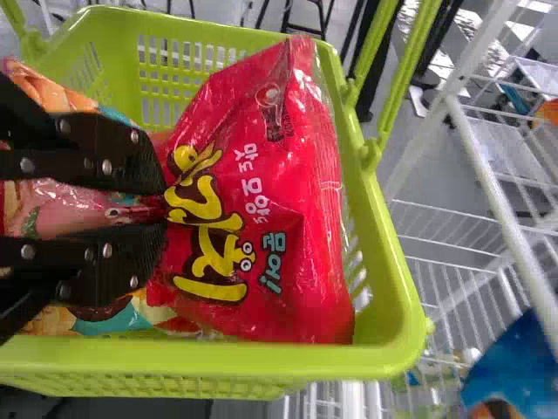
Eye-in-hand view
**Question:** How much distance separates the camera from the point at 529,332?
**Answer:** about 0.289 m

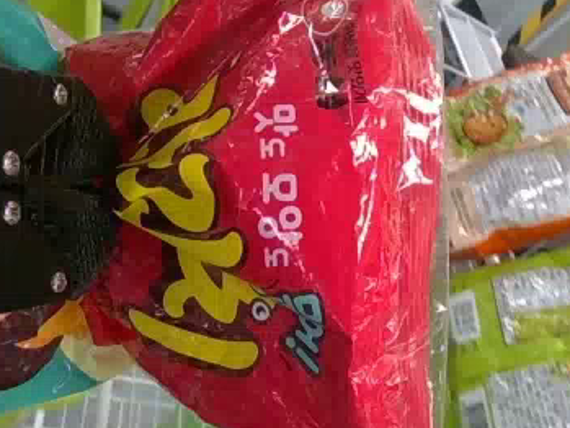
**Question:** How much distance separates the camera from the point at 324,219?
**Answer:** about 0.136 m

